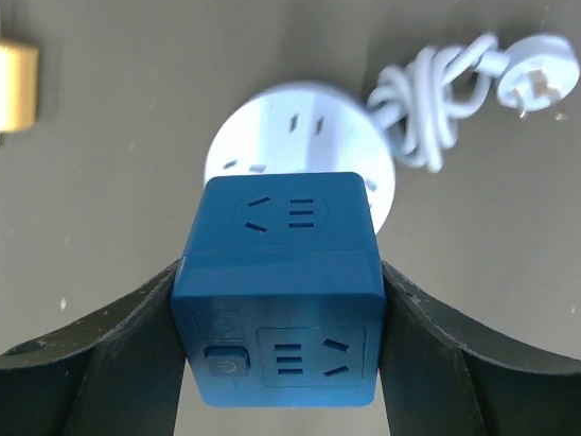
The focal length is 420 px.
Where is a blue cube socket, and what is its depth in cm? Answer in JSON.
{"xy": [278, 296], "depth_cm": 10.6}
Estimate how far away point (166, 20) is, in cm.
21.9
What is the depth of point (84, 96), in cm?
23.5
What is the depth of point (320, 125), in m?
0.206
